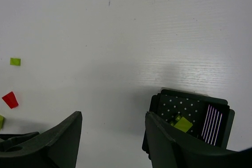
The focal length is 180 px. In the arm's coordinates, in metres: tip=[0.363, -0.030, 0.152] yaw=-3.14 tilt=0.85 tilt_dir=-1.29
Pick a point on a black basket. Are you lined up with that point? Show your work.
Black basket: at (213, 114)
Spot straight below the gripper: (143, 97)
Offset right in the image ≈ 0.101 m
Offset up in the image ≈ -0.016 m
Image right, in the arm's axes = (cos(yaw), sin(yaw)) = (cos(-3.14), sin(-3.14)) = (-1.000, -0.002)
Image up, in the arm's axes = (-sin(yaw), cos(yaw)) = (0.002, -1.000)
Move = offset right × image right + offset up × image up = 0.101 × (-1.000, -0.002) + (-0.016) × (0.002, -1.000) = (-0.101, 0.016) m
Goal = tip + move = (0.363, -0.030) + (-0.101, 0.016) = (0.262, -0.014) m
Distance to move = √((-0.101)² + 0.016²) = 0.102 m
Lined up (within 0.02 m)? 0.102 ≥ 0.02, so no
